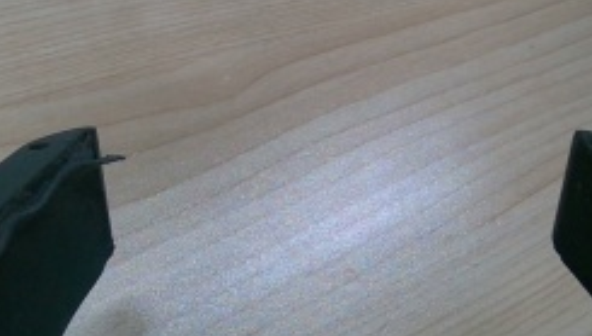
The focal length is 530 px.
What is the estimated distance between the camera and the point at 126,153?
14.7 cm

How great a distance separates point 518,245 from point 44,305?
0.419 ft

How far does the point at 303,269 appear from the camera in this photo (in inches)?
5.45

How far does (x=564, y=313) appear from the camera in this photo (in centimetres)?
14.5

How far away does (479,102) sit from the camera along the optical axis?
0.182 meters

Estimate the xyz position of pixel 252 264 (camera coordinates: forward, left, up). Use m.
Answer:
(0.137, 0.011, -0.025)

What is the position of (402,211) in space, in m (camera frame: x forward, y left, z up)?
(0.153, -0.031, -0.013)

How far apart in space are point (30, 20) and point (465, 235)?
15.0 centimetres

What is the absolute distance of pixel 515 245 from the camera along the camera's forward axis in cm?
15.4

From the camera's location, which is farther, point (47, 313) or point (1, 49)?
point (1, 49)

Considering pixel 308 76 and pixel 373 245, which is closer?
pixel 373 245

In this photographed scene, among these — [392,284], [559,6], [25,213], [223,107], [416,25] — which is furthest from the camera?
[559,6]

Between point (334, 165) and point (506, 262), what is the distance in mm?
57

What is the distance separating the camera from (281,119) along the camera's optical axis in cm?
16.3

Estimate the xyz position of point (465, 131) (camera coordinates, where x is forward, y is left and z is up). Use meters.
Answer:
(0.173, -0.056, 0.012)

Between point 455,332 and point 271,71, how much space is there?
0.097m

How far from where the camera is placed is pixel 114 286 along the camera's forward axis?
0.128 metres

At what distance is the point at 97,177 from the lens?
0.314 feet

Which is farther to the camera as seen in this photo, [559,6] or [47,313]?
[559,6]

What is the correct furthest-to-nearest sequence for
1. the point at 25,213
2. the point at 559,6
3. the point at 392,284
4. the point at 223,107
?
the point at 559,6 > the point at 223,107 > the point at 392,284 > the point at 25,213

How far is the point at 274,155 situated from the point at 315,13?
0.214 feet

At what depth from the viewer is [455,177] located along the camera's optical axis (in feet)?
0.534

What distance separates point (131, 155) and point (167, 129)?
0.013 metres
